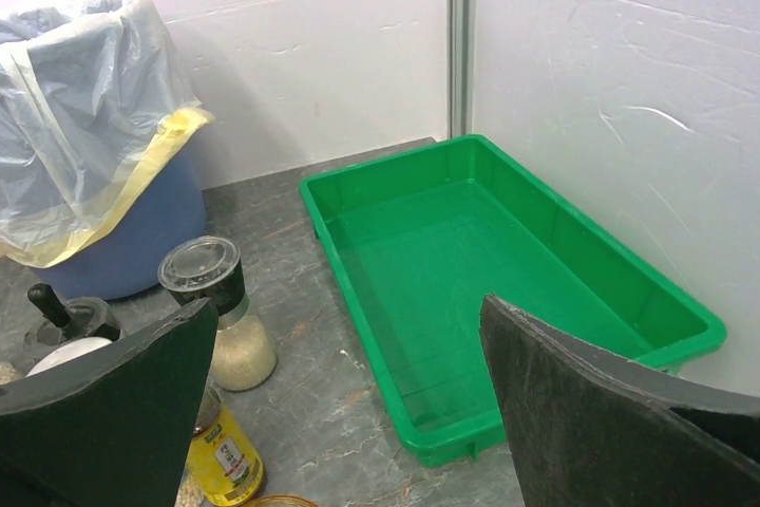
(1) If you cut the photo in half but wanted to keep the jar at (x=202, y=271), which half would you keep, left or right?
A. right
B. left
Solution: B.
(2) To keep clear of the jar, which way should the gripper head, left or right, from the camera's view?
A. right
B. left
Solution: A.
